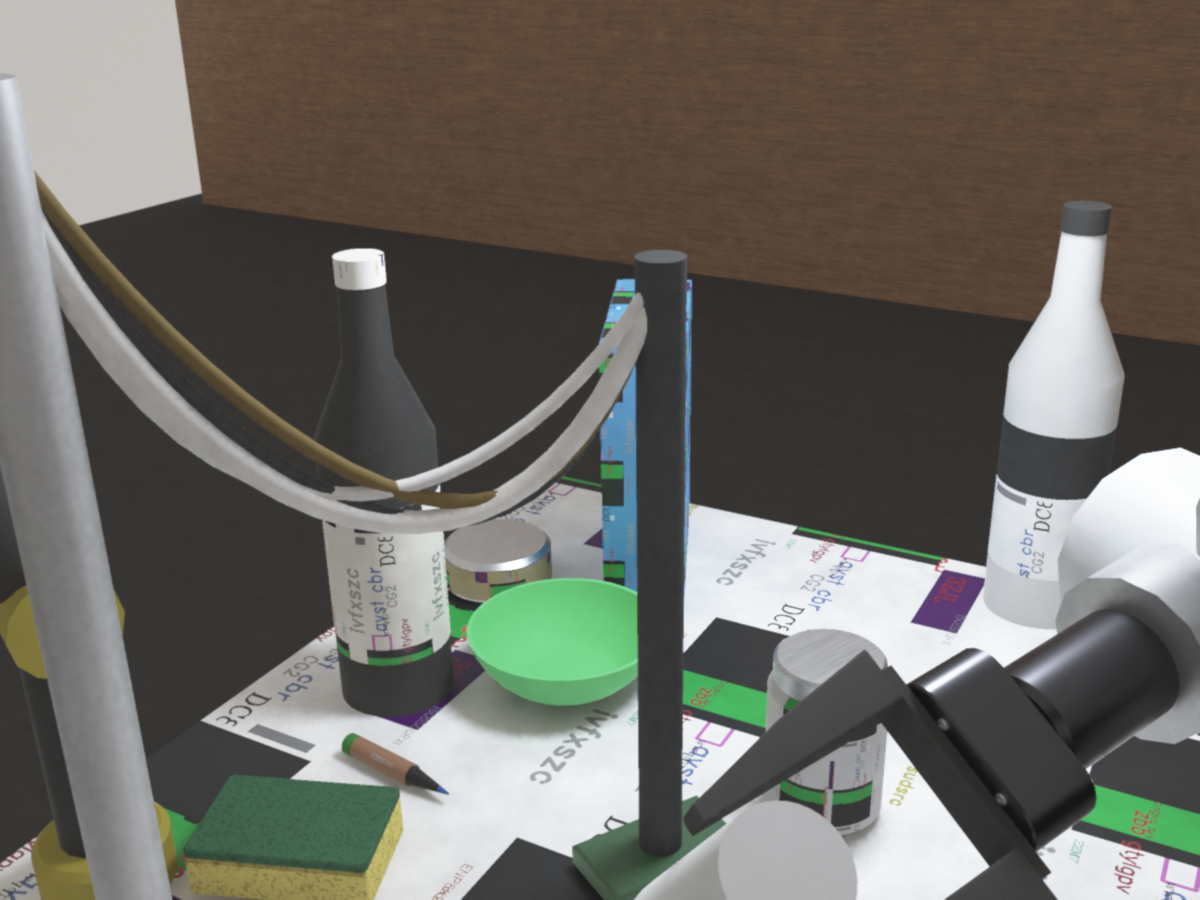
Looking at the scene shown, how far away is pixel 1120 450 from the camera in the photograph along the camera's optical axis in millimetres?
3280

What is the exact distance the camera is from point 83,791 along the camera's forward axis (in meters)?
0.509

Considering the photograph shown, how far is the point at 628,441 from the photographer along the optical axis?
904 mm

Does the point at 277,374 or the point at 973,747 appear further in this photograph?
the point at 277,374

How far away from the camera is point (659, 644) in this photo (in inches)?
25.32

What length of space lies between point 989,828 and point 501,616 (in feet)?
1.547

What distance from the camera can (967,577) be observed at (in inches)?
39.58

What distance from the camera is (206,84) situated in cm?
594.8

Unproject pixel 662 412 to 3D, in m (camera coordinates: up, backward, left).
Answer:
(0.017, -0.594, -0.029)

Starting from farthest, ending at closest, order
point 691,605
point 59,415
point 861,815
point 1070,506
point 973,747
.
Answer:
point 691,605 > point 1070,506 > point 861,815 > point 973,747 > point 59,415

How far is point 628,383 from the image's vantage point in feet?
2.909

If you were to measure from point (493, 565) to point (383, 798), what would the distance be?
0.890ft

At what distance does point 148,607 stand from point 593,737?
2.034m

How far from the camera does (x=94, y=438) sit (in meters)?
3.479

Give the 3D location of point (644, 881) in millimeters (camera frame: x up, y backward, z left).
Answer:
(-228, -679, -24)

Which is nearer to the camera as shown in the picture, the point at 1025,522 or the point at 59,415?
the point at 59,415

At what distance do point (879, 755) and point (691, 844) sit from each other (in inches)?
4.56
